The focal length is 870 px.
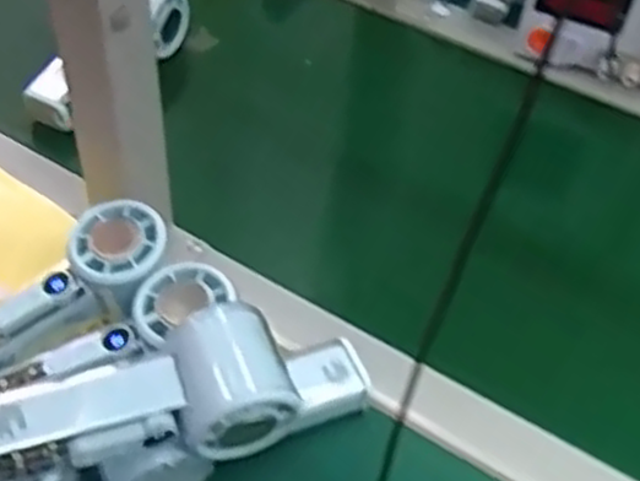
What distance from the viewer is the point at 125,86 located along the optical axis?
47.4cm

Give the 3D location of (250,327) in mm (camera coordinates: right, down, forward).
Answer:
(-34, 42, 429)

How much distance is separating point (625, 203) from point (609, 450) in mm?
244

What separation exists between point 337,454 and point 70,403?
0.473ft

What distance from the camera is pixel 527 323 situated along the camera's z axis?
87.4 cm

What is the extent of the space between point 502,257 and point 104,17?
52.9 centimetres

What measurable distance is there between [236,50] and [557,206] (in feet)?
1.150

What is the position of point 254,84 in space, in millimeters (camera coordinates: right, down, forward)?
(-70, -167, 924)

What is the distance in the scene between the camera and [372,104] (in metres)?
0.892

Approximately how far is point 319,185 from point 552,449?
479mm

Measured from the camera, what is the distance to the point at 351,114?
2.975 ft

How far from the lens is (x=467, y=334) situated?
90.2cm

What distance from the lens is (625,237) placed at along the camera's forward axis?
0.792 metres

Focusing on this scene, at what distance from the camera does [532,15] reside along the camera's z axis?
2.297 ft

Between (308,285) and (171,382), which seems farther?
(308,285)

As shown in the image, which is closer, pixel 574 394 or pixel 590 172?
pixel 590 172

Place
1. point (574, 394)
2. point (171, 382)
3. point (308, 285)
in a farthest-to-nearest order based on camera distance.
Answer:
point (308, 285)
point (574, 394)
point (171, 382)

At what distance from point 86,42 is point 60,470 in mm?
213

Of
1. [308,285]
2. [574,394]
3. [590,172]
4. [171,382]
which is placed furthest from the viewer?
[308,285]

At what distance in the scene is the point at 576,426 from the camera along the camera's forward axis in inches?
34.10

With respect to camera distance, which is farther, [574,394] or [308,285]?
[308,285]

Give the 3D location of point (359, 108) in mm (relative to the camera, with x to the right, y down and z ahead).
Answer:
(41, -136, 899)

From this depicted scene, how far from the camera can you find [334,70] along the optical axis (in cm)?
87.2
